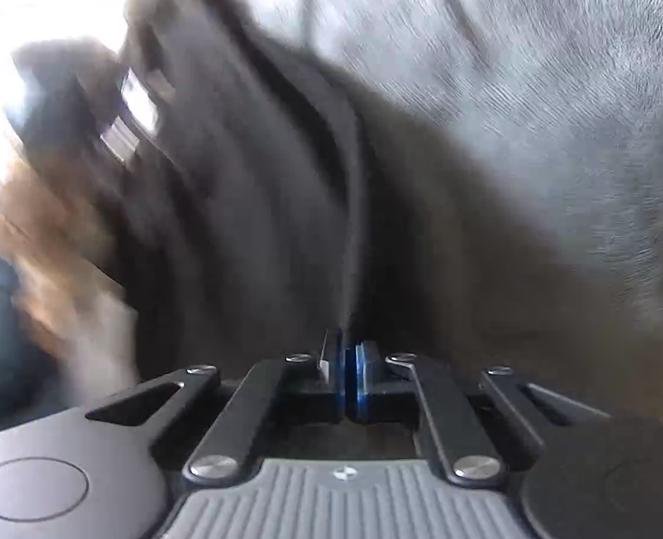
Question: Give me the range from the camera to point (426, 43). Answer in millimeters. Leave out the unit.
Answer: 225

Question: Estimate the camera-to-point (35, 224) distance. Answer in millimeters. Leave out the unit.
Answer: 604

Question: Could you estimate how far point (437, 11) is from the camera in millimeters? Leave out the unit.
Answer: 217

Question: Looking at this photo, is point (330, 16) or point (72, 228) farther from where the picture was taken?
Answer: point (72, 228)

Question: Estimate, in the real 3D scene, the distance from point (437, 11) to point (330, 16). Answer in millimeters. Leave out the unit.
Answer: 86

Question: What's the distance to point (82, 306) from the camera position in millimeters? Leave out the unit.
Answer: 667

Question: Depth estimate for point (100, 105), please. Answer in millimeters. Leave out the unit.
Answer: 598

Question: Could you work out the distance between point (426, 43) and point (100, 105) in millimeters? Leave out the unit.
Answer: 573

